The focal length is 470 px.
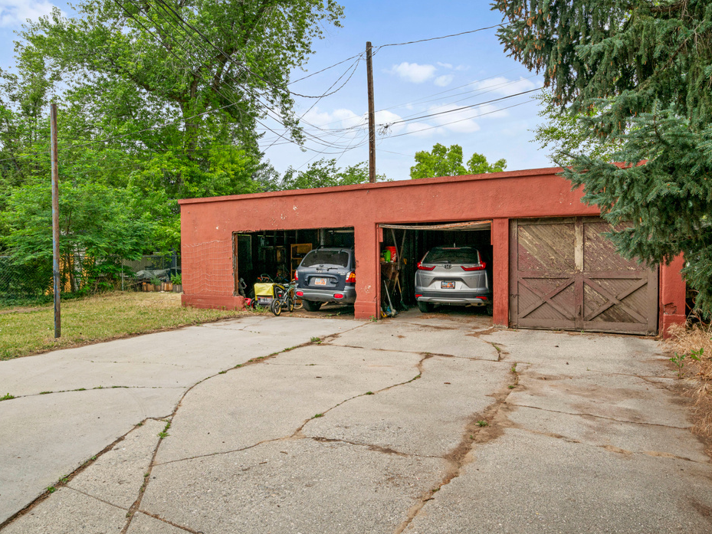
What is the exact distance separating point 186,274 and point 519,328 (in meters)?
9.13

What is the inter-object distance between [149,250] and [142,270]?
1476 mm

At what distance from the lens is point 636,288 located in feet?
28.2

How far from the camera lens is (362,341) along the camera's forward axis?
838 centimetres

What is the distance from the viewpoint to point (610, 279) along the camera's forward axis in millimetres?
8794

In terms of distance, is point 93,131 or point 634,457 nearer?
point 634,457

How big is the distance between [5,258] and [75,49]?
14413 mm

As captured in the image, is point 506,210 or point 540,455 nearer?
point 540,455

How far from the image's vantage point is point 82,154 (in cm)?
2216

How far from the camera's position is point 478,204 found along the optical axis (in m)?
9.65

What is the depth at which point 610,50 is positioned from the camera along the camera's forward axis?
568 cm

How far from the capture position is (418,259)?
1507 centimetres

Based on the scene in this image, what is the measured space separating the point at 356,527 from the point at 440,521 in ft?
1.57

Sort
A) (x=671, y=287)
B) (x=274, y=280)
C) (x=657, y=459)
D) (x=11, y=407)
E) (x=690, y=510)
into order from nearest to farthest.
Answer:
(x=690, y=510) → (x=657, y=459) → (x=11, y=407) → (x=671, y=287) → (x=274, y=280)

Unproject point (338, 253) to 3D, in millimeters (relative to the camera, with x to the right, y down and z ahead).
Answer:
(-441, -343, 11631)

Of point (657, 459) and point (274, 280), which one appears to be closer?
point (657, 459)

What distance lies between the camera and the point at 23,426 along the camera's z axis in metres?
4.20

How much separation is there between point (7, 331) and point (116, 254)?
8.77 meters

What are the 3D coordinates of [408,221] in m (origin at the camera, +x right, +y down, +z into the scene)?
(1.19, -1.02, 10.48)

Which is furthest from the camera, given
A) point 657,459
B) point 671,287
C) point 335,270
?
point 335,270

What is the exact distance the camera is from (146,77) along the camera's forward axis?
23.1 meters

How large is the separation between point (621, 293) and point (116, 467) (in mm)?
8631

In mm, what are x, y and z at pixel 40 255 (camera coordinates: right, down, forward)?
(-9933, -359, 14583)
